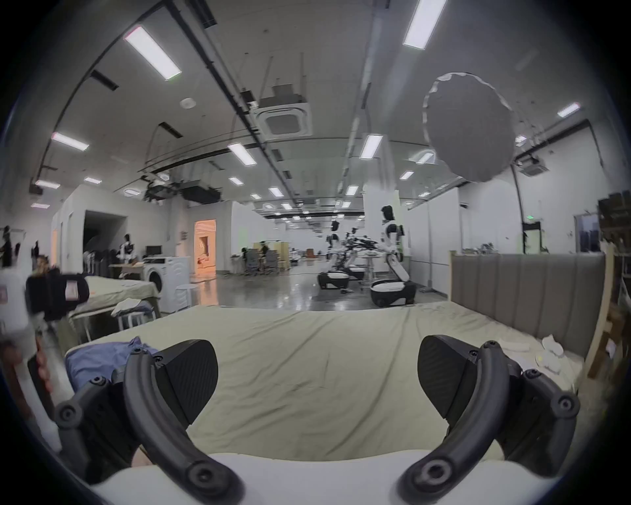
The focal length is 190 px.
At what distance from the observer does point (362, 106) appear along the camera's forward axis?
3553 mm

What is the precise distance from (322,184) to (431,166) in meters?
5.795

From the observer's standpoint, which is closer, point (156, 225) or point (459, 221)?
point (459, 221)

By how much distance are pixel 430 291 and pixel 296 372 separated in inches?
143.71

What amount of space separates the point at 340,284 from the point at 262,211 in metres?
6.767

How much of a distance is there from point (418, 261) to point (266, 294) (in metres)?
3.528

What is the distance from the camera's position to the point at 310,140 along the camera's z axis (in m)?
6.645

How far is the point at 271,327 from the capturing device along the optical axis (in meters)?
0.938

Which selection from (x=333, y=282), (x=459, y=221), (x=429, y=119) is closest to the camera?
(x=429, y=119)

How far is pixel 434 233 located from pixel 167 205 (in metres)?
9.596

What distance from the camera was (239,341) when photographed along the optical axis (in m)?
0.748

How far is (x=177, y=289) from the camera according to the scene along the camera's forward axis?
2046mm

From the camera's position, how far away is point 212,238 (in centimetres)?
774.7

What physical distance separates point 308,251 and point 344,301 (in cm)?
574.0

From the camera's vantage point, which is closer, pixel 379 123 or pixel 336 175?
pixel 379 123

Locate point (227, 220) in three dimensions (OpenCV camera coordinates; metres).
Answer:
(-3.698, -1.385, 7.307)

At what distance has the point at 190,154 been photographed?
592.4cm

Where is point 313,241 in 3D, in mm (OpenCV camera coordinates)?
(-91, -536, 8820)

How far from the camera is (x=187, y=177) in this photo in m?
6.607

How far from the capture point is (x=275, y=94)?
12.889 feet

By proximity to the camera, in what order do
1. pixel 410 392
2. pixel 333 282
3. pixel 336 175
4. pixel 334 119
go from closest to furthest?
pixel 410 392, pixel 333 282, pixel 334 119, pixel 336 175

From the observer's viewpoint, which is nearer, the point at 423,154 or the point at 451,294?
the point at 451,294

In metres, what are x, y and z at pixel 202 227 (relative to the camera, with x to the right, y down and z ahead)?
(-5.235, -1.188, 7.680)
